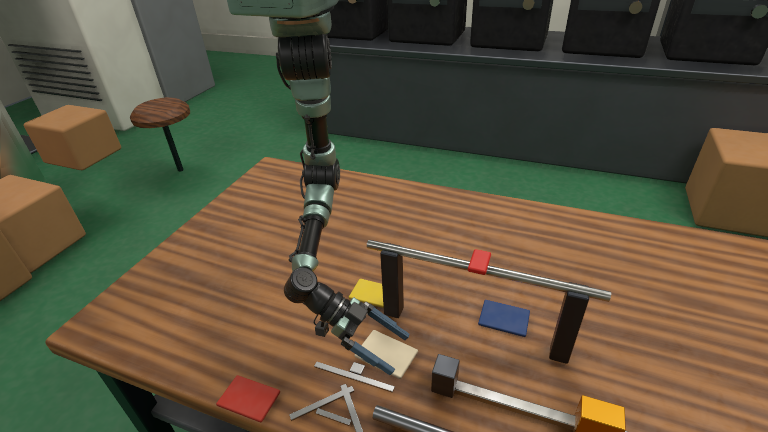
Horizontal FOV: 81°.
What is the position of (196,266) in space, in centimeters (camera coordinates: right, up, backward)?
(-57.8, -15.6, -138.4)

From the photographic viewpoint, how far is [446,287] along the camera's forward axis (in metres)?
1.269

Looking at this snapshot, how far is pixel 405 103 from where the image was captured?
348.2 cm

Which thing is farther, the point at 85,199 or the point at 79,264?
the point at 85,199

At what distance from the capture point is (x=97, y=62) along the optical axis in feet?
12.340

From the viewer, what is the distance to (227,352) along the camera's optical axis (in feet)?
3.671

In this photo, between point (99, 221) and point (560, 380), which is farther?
point (99, 221)

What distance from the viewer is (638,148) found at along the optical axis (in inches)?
119.76

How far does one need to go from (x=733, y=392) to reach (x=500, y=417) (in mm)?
517

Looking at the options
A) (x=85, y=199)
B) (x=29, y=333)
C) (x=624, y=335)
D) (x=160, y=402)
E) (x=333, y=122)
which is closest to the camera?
(x=624, y=335)

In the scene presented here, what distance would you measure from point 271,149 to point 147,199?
3.347ft

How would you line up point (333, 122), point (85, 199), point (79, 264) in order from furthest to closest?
point (333, 122) > point (85, 199) > point (79, 264)

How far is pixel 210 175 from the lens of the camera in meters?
3.428

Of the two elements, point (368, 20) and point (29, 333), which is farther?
point (368, 20)

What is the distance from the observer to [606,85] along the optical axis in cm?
289.3

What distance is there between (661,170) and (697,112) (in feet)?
1.431

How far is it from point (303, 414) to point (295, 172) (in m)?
1.061

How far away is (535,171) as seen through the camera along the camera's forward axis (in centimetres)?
328.1

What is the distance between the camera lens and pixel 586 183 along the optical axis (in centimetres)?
312.5

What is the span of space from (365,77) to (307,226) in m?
2.698

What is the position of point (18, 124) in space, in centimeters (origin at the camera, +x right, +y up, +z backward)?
(-356.6, 89.3, -438.1)

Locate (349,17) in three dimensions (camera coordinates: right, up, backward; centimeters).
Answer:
(-26.0, 149.9, -338.9)

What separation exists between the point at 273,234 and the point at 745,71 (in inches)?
112.49
